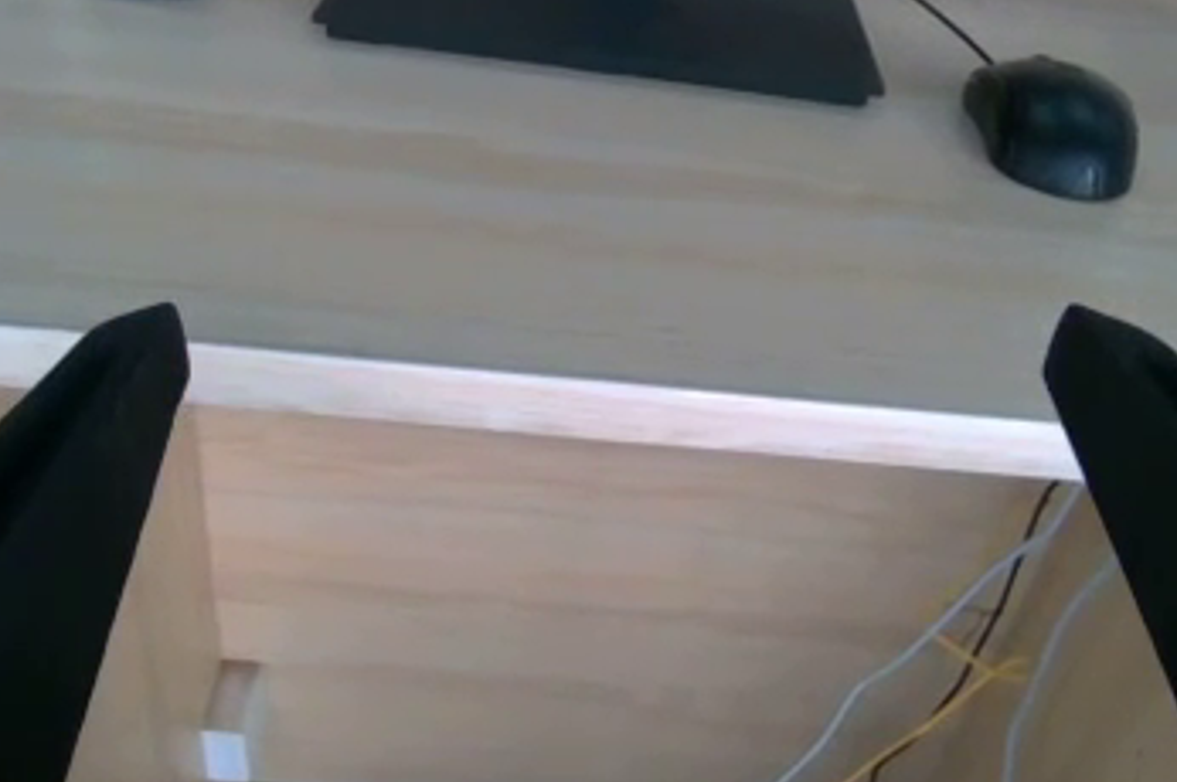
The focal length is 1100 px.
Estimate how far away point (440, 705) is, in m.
1.060
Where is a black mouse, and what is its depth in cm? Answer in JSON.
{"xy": [1046, 107], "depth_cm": 38.1}
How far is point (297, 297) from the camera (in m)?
0.282
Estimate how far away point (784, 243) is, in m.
0.322
